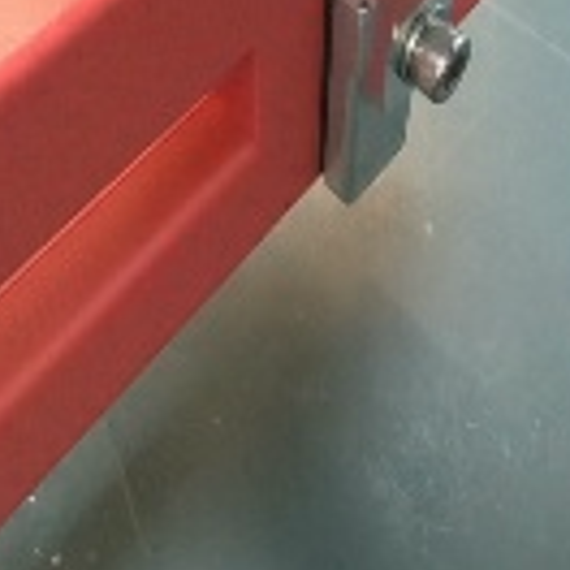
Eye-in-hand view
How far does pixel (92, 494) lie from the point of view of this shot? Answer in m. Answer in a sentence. From where the picture was taken, pixel (92, 494) is about 0.169m away.
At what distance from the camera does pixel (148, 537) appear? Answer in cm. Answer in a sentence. Pixel (148, 537) lies at roughly 16.5cm from the camera.
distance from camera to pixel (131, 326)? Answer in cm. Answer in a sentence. The distance from the camera to pixel (131, 326) is 11.8cm.
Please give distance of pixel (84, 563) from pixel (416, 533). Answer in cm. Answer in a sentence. As the crow flies, pixel (84, 563) to pixel (416, 533) is 8.0cm.
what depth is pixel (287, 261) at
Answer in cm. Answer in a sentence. Looking through the camera, pixel (287, 261) is about 19.6cm away.
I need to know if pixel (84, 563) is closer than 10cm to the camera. no
